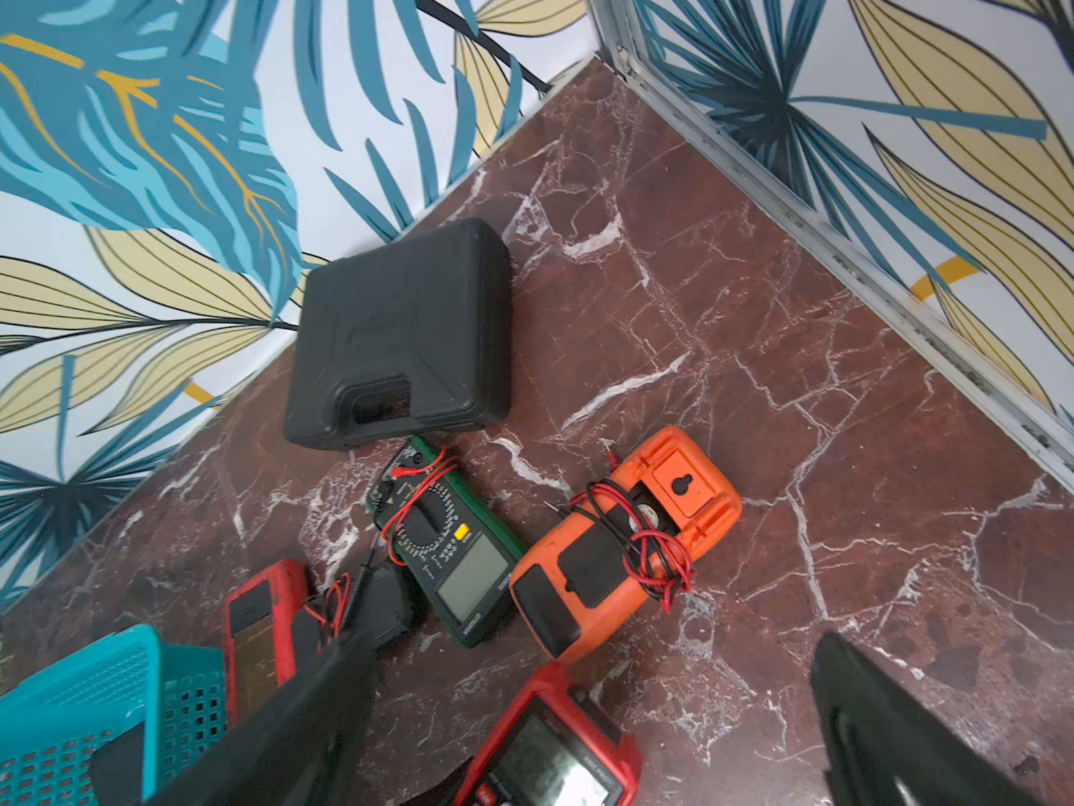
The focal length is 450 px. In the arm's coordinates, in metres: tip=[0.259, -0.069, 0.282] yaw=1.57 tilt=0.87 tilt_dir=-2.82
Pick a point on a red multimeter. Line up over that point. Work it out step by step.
Red multimeter: pixel (558, 757)
Going straight down, the gripper lands at: (716, 596)
Offset right in the image ~ -0.085 m
Offset up in the image ~ -0.076 m
Image right, in the arm's axes = (cos(yaw), sin(yaw)) = (cos(1.57), sin(1.57)) = (0.001, 1.000)
Image up, in the arm's axes = (-sin(yaw), cos(yaw)) = (-1.000, 0.001)
Move = offset right * image right + offset up * image up = -0.085 * (0.001, 1.000) + (-0.076) * (-1.000, 0.001) = (0.076, -0.085) m
Target = tip + move = (0.259, -0.069) + (0.076, -0.085) = (0.335, -0.154) m
Length of the move = sqrt(0.076**2 + (-0.085)**2) = 0.114 m
Lined up before the move (within 0.02 m)? 0.114 >= 0.02, so no
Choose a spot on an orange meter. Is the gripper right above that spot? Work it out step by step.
Orange meter: pixel (584, 577)
Going straight down, the gripper lands at: (716, 596)
Offset right in the image ~ -0.084 m
Offset up in the image ~ 0.012 m
Image right, in the arm's axes = (cos(yaw), sin(yaw)) = (cos(1.57), sin(1.57)) = (0.001, 1.000)
Image up, in the arm's axes = (-sin(yaw), cos(yaw)) = (-1.000, 0.001)
Move = offset right * image right + offset up * image up = -0.084 * (0.001, 1.000) + 0.012 * (-1.000, 0.001) = (-0.012, -0.084) m
Target = tip + move = (0.259, -0.069) + (-0.012, -0.084) = (0.247, -0.153) m
Length of the move = sqrt((-0.012)**2 + (-0.084)**2) = 0.085 m
Lined up (within 0.02 m)? 0.085 >= 0.02, so no
